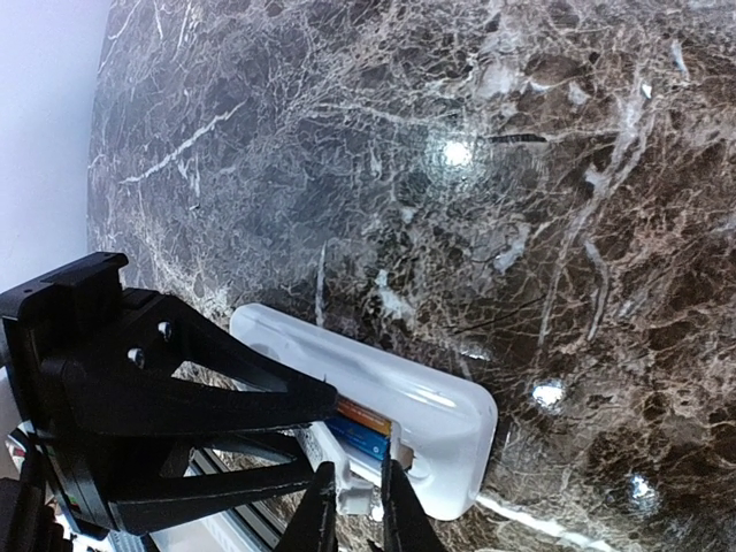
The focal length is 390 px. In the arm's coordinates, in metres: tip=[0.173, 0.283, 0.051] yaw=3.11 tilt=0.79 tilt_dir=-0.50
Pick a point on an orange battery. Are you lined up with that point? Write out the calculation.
Orange battery: at (366, 415)
Where the gripper would land if it went straight down: (425, 433)
Gap right in the picture ≈ -0.024 m
Gap up in the picture ≈ -0.001 m
Picture right, in the arm's axes = (cos(yaw), sin(yaw)) = (cos(3.11), sin(3.11)) = (-1.000, 0.032)
Picture up, in the arm's axes = (-sin(yaw), cos(yaw)) = (-0.032, -1.000)
Move = gap right × picture right + gap up × picture up = -0.024 × (-1.000, 0.032) + (-0.001) × (-0.032, -1.000) = (0.024, 0.000) m
Goal = tip + move = (0.173, 0.283) + (0.024, 0.000) = (0.197, 0.283) m
Length of the move = √(0.024² + 0.000²) = 0.024 m
Lined up (within 0.02 m)? 0.024 ≥ 0.02, so no
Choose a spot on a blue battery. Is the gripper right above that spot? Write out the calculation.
Blue battery: at (359, 437)
Where the gripper would land if it went straight down: (425, 433)
Gap right in the picture ≈ -0.026 m
Gap up in the picture ≈ -0.009 m
Picture right, in the arm's axes = (cos(yaw), sin(yaw)) = (cos(3.11), sin(3.11)) = (-1.000, 0.032)
Picture up, in the arm's axes = (-sin(yaw), cos(yaw)) = (-0.032, -1.000)
Move = gap right × picture right + gap up × picture up = -0.026 × (-1.000, 0.032) + (-0.009) × (-0.032, -1.000) = (0.026, 0.008) m
Goal = tip + move = (0.173, 0.283) + (0.026, 0.008) = (0.199, 0.291) m
Length of the move = √(0.026² + 0.008²) = 0.027 m
Lined up (within 0.02 m)? 0.027 ≥ 0.02, so no
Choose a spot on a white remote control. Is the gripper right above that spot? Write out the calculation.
White remote control: at (431, 403)
Where the gripper would land if it went straight down: (425, 433)
Gap right in the picture ≈ 0.000 m
Gap up in the picture ≈ 0.010 m
Picture right, in the arm's axes = (cos(yaw), sin(yaw)) = (cos(3.11), sin(3.11)) = (-1.000, 0.032)
Picture up, in the arm's axes = (-sin(yaw), cos(yaw)) = (-0.032, -1.000)
Move = gap right × picture right + gap up × picture up = 0.000 × (-1.000, 0.032) + 0.010 × (-0.032, -1.000) = (0.000, -0.010) m
Goal = tip + move = (0.173, 0.283) + (0.000, -0.010) = (0.173, 0.273) m
Length of the move = √(0.000² + (-0.010)²) = 0.010 m
Lined up (within 0.02 m)? 0.010 < 0.02, so yes
